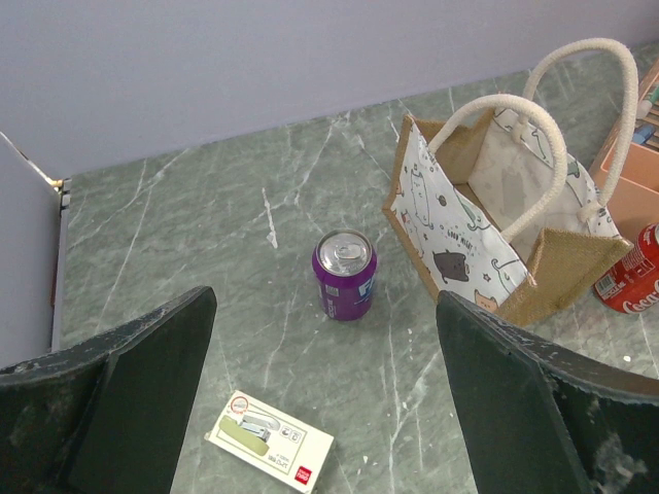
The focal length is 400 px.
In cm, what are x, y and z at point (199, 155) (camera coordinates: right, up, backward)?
(-20.1, 14.5, -62.4)

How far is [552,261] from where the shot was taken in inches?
15.17

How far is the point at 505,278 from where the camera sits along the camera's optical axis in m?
0.36

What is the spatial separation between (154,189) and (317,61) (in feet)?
0.99

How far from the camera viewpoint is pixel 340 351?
46.0cm

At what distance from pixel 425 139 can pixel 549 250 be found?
0.548 feet

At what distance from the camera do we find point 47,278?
541 mm

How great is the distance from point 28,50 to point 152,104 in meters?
0.14

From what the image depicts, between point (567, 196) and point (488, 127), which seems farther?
point (488, 127)

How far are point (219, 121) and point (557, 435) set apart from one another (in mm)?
626

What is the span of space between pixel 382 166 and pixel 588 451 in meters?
0.55

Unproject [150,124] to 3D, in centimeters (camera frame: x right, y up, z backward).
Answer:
(-26.1, 18.5, -58.9)

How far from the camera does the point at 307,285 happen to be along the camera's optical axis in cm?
50.5

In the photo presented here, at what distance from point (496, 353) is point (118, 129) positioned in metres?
0.63

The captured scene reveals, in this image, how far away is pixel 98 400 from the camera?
0.08m

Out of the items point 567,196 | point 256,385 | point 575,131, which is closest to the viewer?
point 567,196

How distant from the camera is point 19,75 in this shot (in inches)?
19.09

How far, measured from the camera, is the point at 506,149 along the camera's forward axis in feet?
1.52

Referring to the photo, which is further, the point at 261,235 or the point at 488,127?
the point at 261,235

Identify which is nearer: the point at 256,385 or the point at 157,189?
the point at 256,385

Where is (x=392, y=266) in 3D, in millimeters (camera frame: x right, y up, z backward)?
(81, -21, -513)

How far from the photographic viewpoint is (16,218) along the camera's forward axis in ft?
1.70

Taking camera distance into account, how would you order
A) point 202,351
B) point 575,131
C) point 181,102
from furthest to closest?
point 575,131 > point 181,102 > point 202,351
